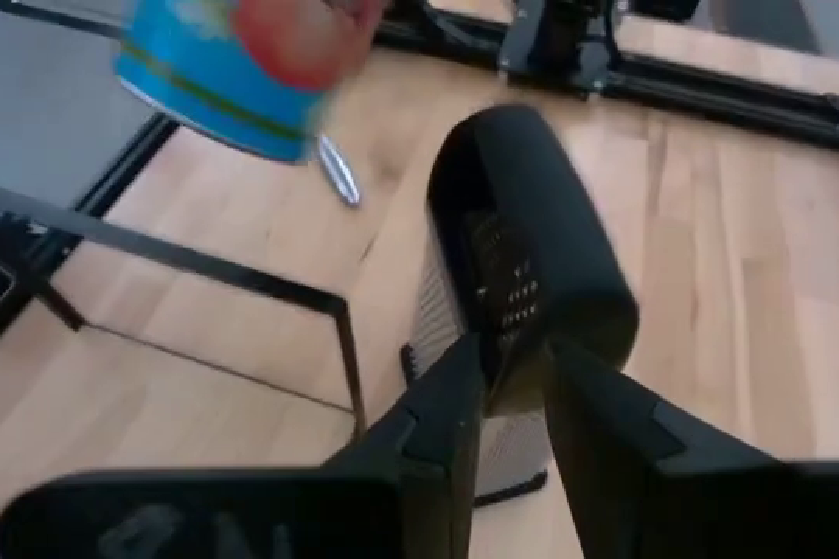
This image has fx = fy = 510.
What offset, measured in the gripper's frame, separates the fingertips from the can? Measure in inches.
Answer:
left 3.6, up 2.5, forward 2.9
